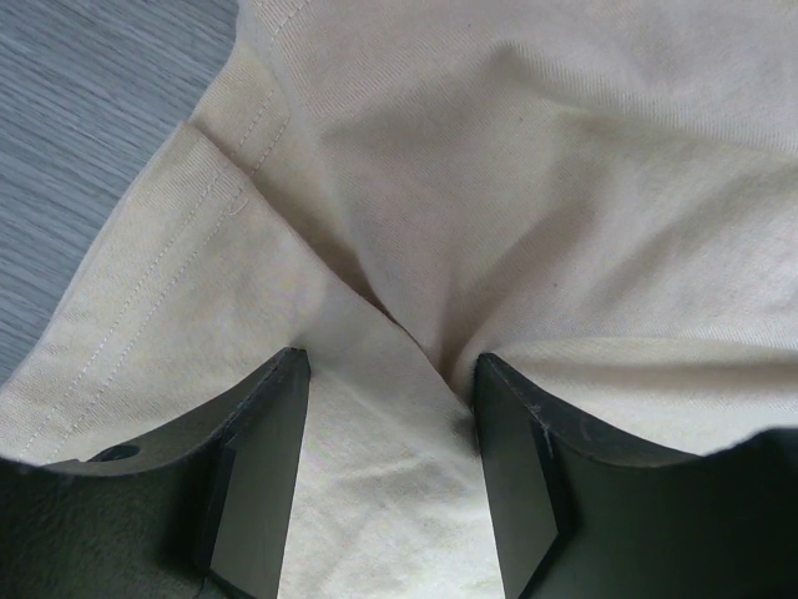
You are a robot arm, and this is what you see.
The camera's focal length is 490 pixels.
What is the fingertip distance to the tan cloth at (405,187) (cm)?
roughly 5.2 cm
